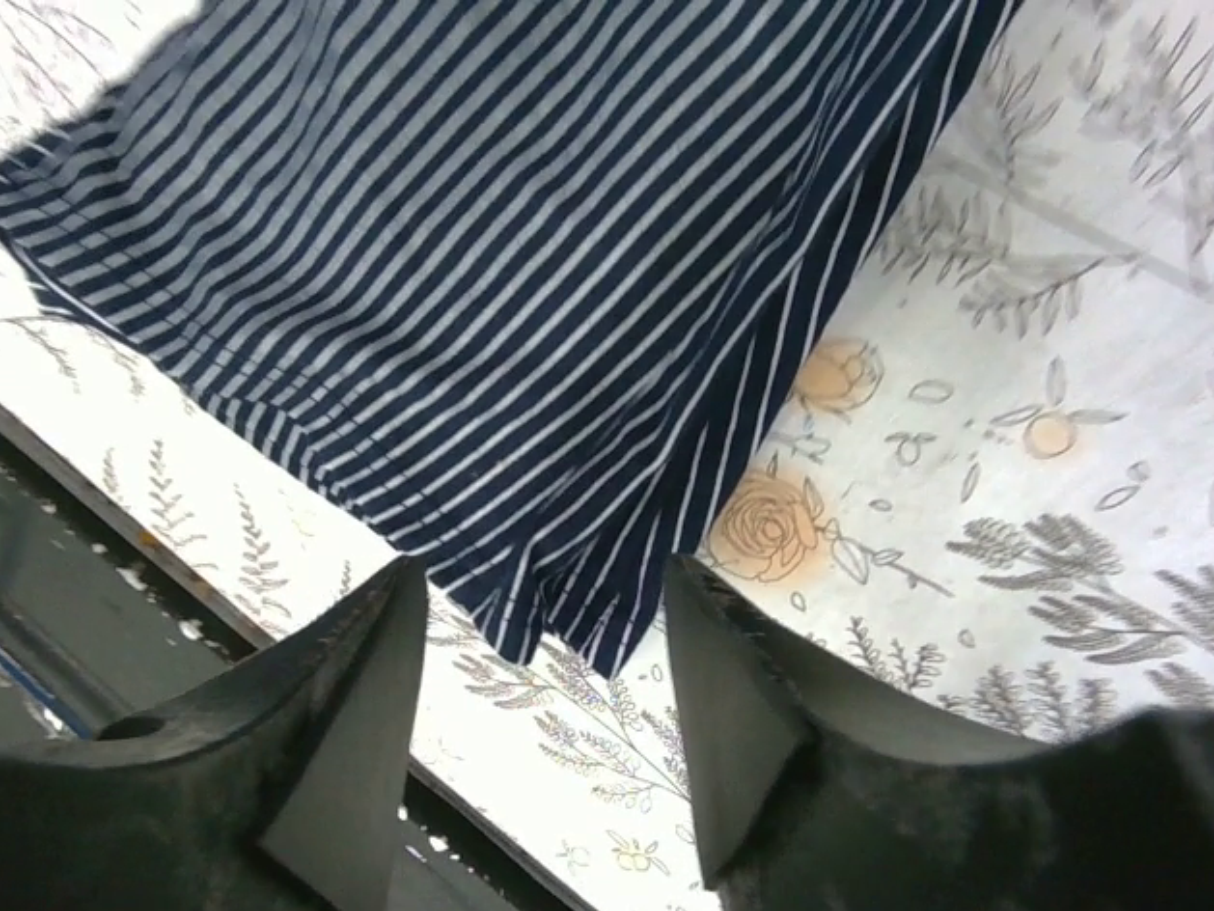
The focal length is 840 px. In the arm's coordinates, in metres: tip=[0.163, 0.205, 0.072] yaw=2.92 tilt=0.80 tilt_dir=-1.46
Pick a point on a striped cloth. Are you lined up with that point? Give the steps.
Striped cloth: pixel (469, 230)
Spot straight below the gripper: (624, 517)
Gap right in the picture ≈ -0.041 m
Gap up in the picture ≈ 0.071 m
Picture right, in the arm's axes = (cos(yaw), sin(yaw)) = (cos(2.92), sin(2.92)) = (-0.976, 0.220)
Picture up, in the arm's axes = (-sin(yaw), cos(yaw)) = (-0.220, -0.976)
Move = gap right × picture right + gap up × picture up = -0.041 × (-0.976, 0.220) + 0.071 × (-0.220, -0.976) = (0.024, -0.078) m
Goal = tip + move = (0.163, 0.205) + (0.024, -0.078) = (0.187, 0.127) m
Distance to move = √(0.024² + (-0.078)²) = 0.082 m
Lined up (within 0.02 m)? 0.082 ≥ 0.02, so no
